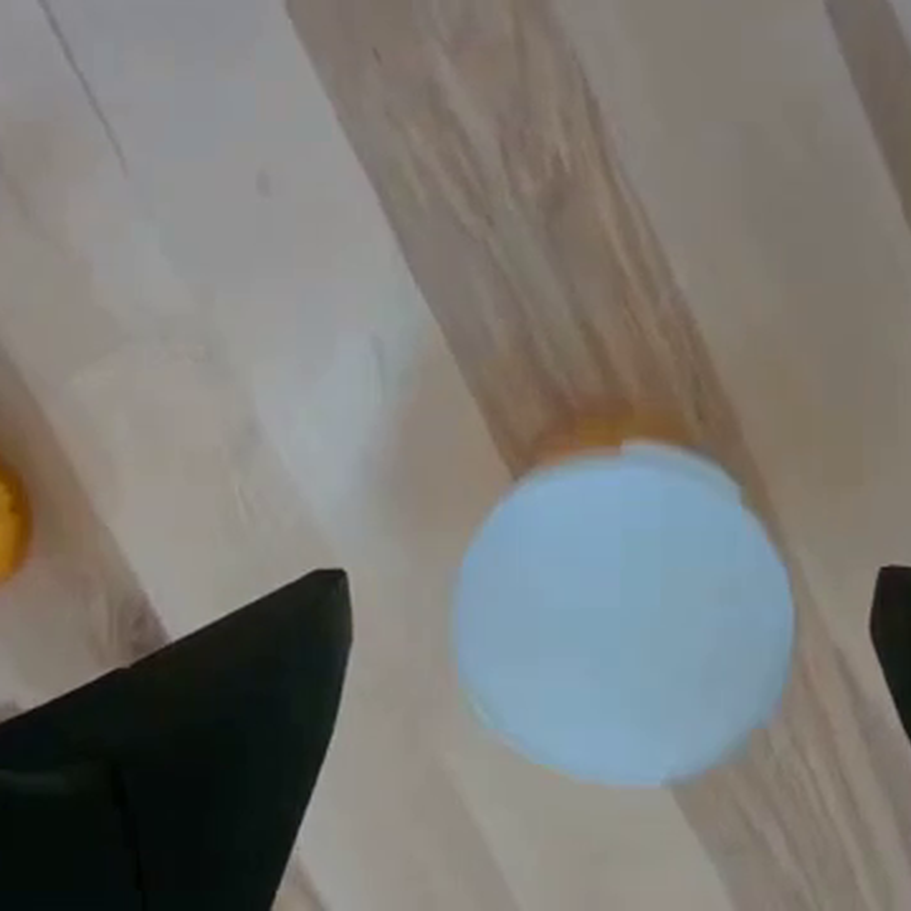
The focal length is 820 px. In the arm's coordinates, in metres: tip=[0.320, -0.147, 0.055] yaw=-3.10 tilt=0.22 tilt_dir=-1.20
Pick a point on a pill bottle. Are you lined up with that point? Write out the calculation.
Pill bottle: at (621, 608)
Spot straight below the gripper: (621, 605)
Offset right in the image ≈ 0.000 m
Offset up in the image ≈ 0.001 m
Image right, in the arm's axes = (cos(yaw), sin(yaw)) = (cos(-3.10), sin(-3.10)) = (-0.999, -0.042)
Image up, in the arm's axes = (-sin(yaw), cos(yaw)) = (0.042, -0.999)
Move = offset right × image right + offset up × image up = 0.000 × (-0.999, -0.042) + 0.001 × (0.042, -0.999) = (0.000, -0.001) m
Target = tip + move = (0.320, -0.147) + (0.000, -0.001) = (0.320, -0.148) m
Distance to move = √(0.000² + (-0.001)²) = 0.001 m
Lined up (within 0.02 m)? 0.001 < 0.02, so yes
